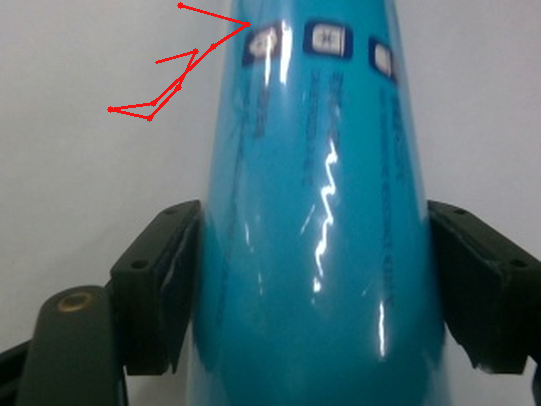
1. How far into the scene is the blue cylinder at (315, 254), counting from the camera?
0.066 meters
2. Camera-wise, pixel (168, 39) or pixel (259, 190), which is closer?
pixel (259, 190)
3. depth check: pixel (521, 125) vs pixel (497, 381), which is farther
pixel (521, 125)
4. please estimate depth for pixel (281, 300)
0.064 meters
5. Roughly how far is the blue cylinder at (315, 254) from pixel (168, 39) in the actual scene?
0.128 meters
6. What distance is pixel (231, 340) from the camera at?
0.065 meters
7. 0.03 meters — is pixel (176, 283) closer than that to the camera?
no
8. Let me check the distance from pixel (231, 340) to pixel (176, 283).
0.017 meters
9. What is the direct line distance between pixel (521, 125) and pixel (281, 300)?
0.163 meters
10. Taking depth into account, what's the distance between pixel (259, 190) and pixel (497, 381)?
0.096 meters
